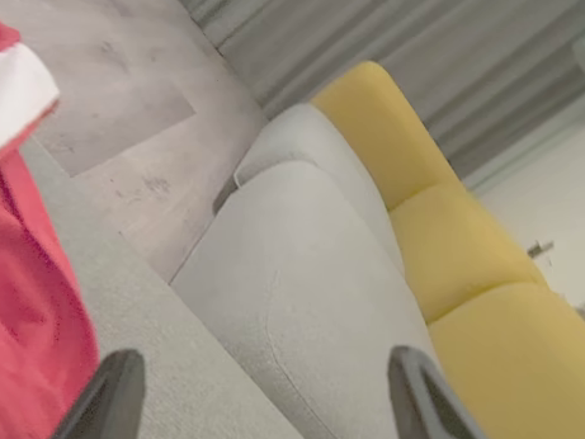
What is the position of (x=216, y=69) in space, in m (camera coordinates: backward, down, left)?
(-3.168, -0.722, 0.374)

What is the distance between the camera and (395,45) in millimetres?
3531

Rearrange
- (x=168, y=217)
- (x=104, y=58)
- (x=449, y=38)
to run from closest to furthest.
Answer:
(x=168, y=217) < (x=104, y=58) < (x=449, y=38)

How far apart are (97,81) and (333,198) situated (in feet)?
2.334

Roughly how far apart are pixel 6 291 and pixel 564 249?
231.4 centimetres

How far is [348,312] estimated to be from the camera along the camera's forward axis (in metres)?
0.852

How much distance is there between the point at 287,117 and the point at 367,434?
176.6 centimetres

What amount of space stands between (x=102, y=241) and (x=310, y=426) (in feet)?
1.122

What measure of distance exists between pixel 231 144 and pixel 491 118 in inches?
70.10

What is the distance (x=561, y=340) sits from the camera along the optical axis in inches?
52.12

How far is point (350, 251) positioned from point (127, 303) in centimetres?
82.5

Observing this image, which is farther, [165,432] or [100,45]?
[100,45]

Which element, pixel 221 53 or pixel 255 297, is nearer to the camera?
pixel 255 297

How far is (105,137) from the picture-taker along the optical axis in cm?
148.0

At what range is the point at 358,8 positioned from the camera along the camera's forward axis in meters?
3.489

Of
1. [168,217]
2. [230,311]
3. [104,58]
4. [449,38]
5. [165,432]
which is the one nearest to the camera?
[165,432]

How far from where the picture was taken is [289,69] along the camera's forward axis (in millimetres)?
3570

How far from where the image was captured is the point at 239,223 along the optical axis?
1.109m

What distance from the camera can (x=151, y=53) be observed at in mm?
2292

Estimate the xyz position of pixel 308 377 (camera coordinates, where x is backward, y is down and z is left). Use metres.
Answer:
(-0.639, 0.166, -0.018)

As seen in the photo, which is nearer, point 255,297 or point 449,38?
point 255,297

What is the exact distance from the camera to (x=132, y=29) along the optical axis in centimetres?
227.4

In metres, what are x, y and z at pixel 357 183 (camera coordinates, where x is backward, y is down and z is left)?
(-2.079, -0.111, -0.210)
